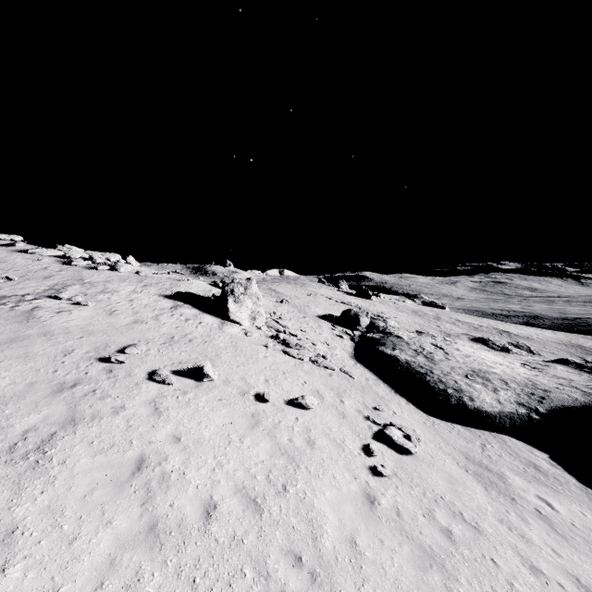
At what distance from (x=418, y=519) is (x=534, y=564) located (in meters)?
2.69

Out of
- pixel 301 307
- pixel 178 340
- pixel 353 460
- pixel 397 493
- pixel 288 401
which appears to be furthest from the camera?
pixel 301 307

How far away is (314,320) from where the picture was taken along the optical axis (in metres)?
28.5

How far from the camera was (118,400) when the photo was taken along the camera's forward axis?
9.19 m

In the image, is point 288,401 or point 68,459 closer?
point 68,459

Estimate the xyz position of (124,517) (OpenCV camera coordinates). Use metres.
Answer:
(-3.36, 4.34, 5.80)

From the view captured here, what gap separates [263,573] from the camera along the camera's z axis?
5.48m

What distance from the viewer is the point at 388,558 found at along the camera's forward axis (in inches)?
253

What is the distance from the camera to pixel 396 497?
27.7 ft

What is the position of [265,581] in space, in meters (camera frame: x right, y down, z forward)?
(-0.55, 5.18, 5.38)

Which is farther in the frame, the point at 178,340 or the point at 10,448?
the point at 178,340

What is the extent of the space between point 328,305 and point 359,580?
34.9 metres

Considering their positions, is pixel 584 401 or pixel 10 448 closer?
pixel 10 448

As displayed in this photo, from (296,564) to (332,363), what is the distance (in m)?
12.5

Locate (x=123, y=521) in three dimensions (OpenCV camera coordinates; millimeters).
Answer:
(-3340, 4361, 5730)

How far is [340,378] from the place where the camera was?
653 inches

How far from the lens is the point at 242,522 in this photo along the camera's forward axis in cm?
637

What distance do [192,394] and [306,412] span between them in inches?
173

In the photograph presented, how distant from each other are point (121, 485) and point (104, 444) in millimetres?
1454

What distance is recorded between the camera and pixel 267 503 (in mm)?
7020

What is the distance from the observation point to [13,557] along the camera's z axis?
4.78 metres

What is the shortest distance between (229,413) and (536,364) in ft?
89.1

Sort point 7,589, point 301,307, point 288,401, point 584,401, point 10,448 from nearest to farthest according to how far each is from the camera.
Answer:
point 7,589, point 10,448, point 288,401, point 584,401, point 301,307
